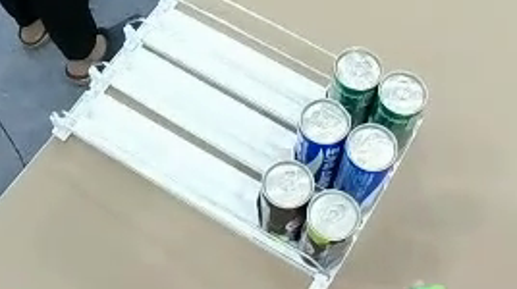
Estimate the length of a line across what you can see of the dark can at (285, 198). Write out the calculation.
Actual span ≈ 4.5 cm
Endpoints: (261, 191), (305, 205)
Span in pixels = √((305 − 261)² + (205 − 191)²) = 46 px
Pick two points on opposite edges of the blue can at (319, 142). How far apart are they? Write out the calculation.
Actual span ≈ 4.6 cm
Endpoints: (297, 136), (341, 149)
Span in pixels = √((341 − 297)² + (149 − 136)²) = 46 px
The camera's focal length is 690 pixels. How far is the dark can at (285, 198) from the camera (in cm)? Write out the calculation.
Distance from the camera = focal length × actual span ÷ span in pixels = 690 × 4.5 ÷ 46 = 67.5 cm
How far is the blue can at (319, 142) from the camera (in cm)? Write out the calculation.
Distance from the camera = focal length × actual span ÷ span in pixels = 690 × 4.6 ÷ 46 = 69.0 cm
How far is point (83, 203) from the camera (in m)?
0.800
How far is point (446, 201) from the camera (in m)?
0.786
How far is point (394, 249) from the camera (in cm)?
76.0
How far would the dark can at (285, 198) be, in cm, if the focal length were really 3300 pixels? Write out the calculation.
Distance from the camera = focal length × actual span ÷ span in pixels = 3300 × 4.5 ÷ 46 = 322.8 cm
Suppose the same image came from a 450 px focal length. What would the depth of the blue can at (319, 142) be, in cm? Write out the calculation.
Distance from the camera = focal length × actual span ÷ span in pixels = 450 × 4.6 ÷ 46 = 45.0 cm
